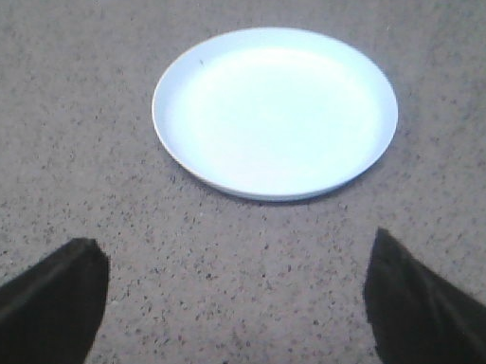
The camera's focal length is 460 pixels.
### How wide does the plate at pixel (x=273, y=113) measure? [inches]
7.1

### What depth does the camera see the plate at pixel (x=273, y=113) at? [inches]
14.7

